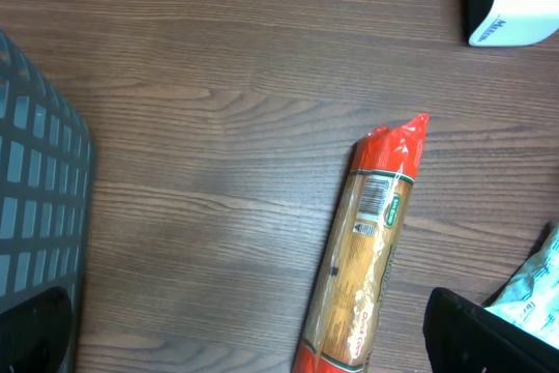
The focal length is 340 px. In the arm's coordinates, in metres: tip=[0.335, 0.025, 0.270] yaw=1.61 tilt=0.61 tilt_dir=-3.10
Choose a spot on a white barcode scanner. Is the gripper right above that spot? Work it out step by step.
White barcode scanner: pixel (506, 22)
Spot straight below the gripper: (241, 257)
Offset right in the image ≈ 0.280 m
Offset up in the image ≈ 0.247 m
Image right, in the arm's axes = (cos(yaw), sin(yaw)) = (cos(1.61), sin(1.61)) = (-0.039, 0.999)
Image up, in the arm's axes = (-sin(yaw), cos(yaw)) = (-0.999, -0.039)
Move = offset right × image right + offset up × image up = 0.280 × (-0.039, 0.999) + 0.247 × (-0.999, -0.039) = (-0.258, 0.270) m
Goal = tip + move = (0.335, 0.025) + (-0.258, 0.270) = (0.077, 0.295) m
Distance to move = √((-0.258)² + 0.270²) = 0.373 m
Lined up (within 0.02 m)? 0.373 ≥ 0.02, so no
